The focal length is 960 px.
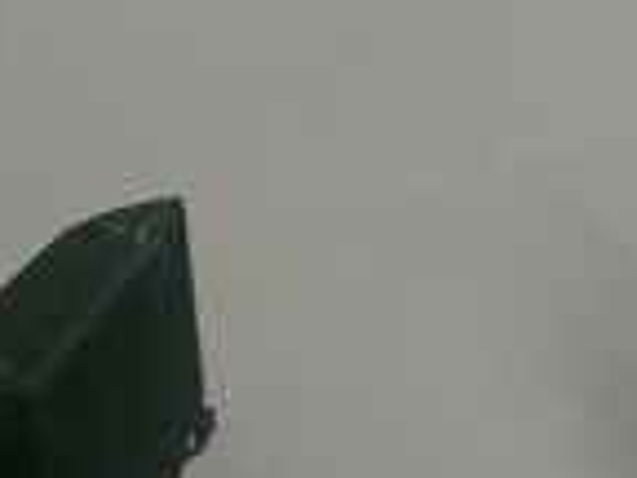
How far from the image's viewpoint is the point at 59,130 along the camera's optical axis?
256 mm

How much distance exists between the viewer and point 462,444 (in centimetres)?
16.4

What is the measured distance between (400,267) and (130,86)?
0.10 meters

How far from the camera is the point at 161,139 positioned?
0.24 meters

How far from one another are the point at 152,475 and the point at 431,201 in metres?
0.11

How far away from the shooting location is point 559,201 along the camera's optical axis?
0.18 m

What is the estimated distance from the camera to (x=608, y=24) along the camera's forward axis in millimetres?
200

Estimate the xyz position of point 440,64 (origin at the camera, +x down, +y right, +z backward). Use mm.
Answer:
(-39, 28, -214)

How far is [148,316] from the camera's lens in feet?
0.30

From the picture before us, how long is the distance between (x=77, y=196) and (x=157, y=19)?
0.181 ft

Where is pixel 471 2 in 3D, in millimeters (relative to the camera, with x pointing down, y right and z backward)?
(-54, 35, -220)

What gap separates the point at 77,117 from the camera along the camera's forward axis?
256 millimetres

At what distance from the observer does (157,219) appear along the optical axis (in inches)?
3.89

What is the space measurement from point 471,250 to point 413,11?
0.227ft

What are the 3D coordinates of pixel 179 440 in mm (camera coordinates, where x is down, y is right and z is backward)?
(20, -14, -98)

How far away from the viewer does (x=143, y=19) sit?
0.871ft

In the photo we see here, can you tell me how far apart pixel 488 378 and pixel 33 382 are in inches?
4.35
